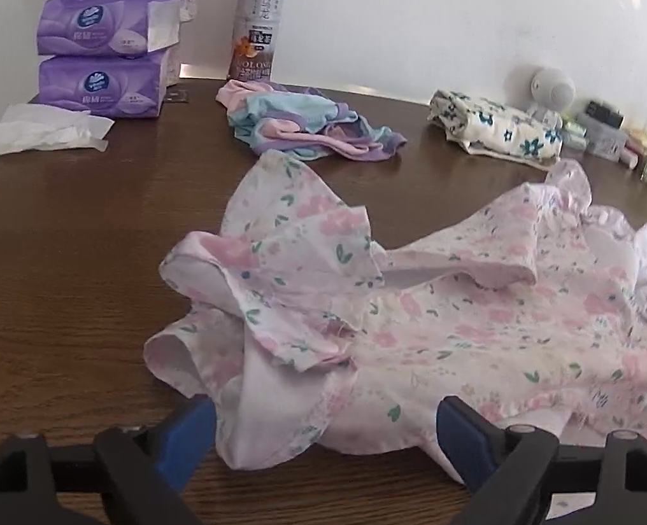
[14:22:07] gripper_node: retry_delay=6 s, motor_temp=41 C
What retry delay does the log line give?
The log line gives a retry delay of 6 s.

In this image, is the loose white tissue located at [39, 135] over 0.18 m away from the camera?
yes

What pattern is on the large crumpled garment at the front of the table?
Pink flowers and green leaves

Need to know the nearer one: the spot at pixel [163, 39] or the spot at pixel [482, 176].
It's the spot at pixel [163, 39].

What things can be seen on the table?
There are purple tissue packs, a loose white tissue, a tall can-like container, several pieces of fabric or clothing, and some small items at the back right.

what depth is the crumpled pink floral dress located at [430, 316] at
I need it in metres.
About 0.263 m from the camera.

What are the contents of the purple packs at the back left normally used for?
They are tissues, normally used for wiping hands, faces or small spills.

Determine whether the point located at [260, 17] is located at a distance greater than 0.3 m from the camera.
yes

